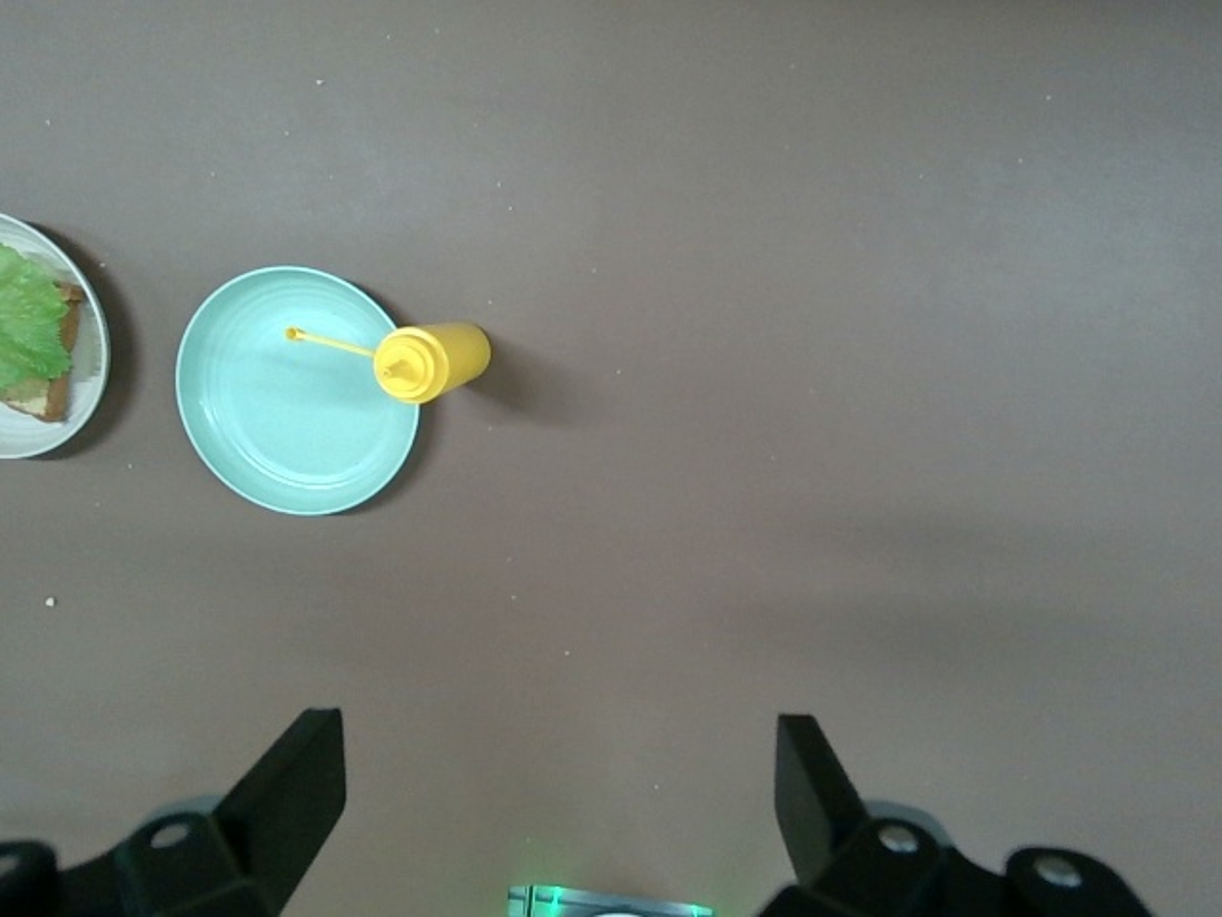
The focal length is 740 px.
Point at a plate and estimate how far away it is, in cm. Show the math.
Position in the image: (291, 421)
Endpoints: (258, 269), (328, 512)
Size in the image = √((328 - 258)² + (512 - 269)²) = 253 px
True size ≈ 19.8 cm
Depth = focal length · true size / size in the image = 740 · 19.8 / 253 = 57.9 cm
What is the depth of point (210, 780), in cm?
68.4
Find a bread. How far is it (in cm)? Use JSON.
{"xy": [41, 400], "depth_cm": 59.6}
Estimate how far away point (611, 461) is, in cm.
60.1
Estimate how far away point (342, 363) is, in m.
0.595
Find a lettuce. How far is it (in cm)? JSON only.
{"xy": [31, 304], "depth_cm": 57.8}
